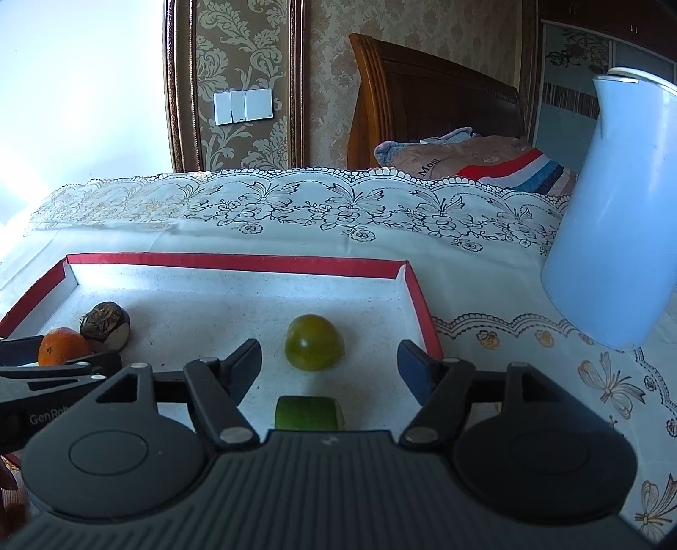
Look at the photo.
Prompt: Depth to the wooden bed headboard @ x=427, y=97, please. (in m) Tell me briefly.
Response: The scene depth at the wooden bed headboard @ x=427, y=97 is 1.120m.

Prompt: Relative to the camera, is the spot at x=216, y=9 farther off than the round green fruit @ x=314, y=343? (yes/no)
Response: yes

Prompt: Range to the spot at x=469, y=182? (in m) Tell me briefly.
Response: From the lens, the spot at x=469, y=182 is about 0.464m away.

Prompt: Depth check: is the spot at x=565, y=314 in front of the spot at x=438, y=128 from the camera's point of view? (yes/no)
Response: yes

